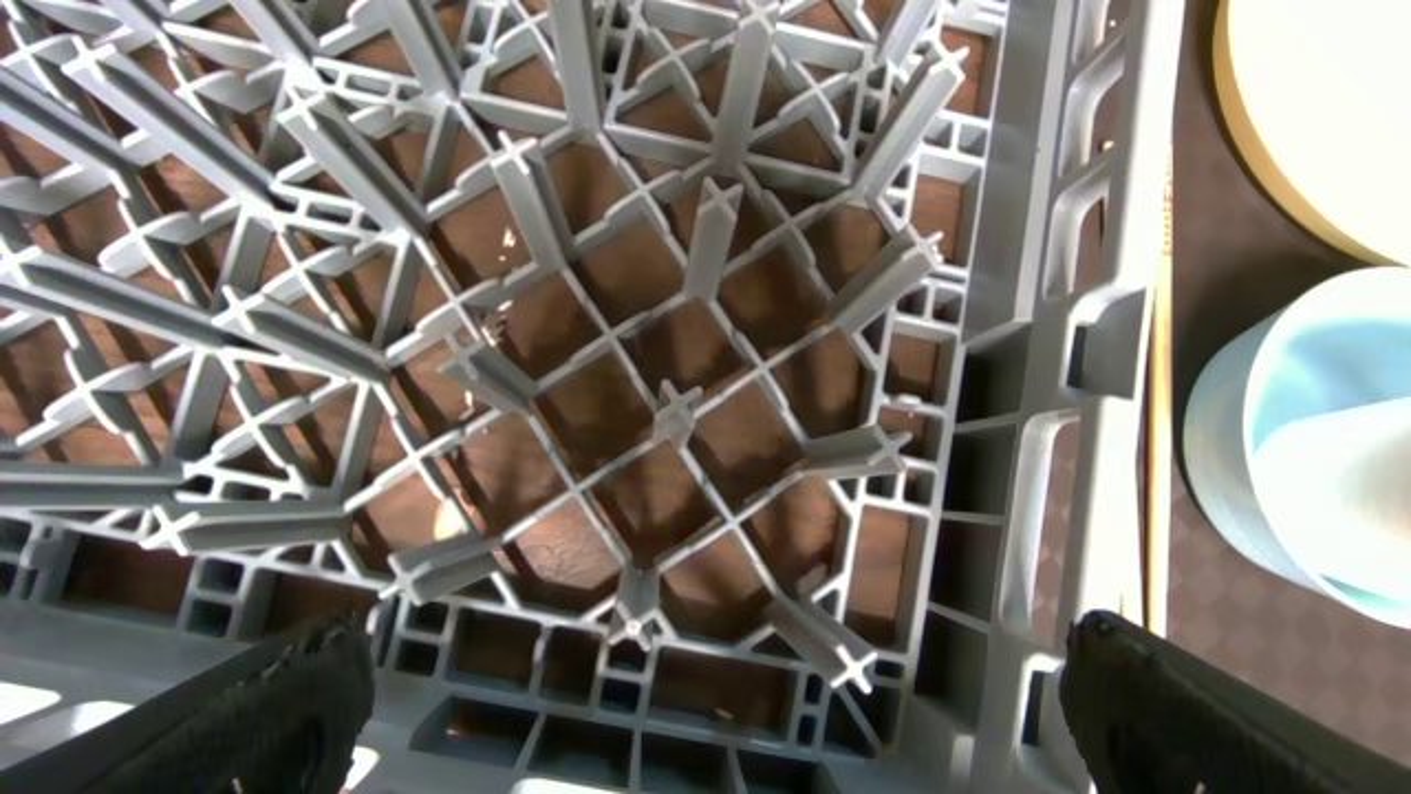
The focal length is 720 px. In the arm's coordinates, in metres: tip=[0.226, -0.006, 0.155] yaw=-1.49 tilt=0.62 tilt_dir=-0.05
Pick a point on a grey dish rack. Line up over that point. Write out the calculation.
Grey dish rack: pixel (664, 420)
Going straight down, the gripper lands at: (666, 564)
Error right in the image ≈ -0.002 m
Error up in the image ≈ 0.047 m
Image right, in the arm's axes = (cos(yaw), sin(yaw)) = (cos(-1.49), sin(-1.49)) = (0.081, -0.997)
Image up, in the arm's axes = (-sin(yaw), cos(yaw)) = (0.997, 0.081)
Move = error right × image right + error up × image up = -0.002 × (0.081, -0.997) + 0.047 × (0.997, 0.081) = (0.047, 0.006) m
Target = tip + move = (0.226, -0.006) + (0.047, 0.006) = (0.273, 0.000) m
Length of the move = √(0.047² + 0.006²) = 0.047 m
Lined up already (within 0.02 m)? 0.047 ≥ 0.02, so no
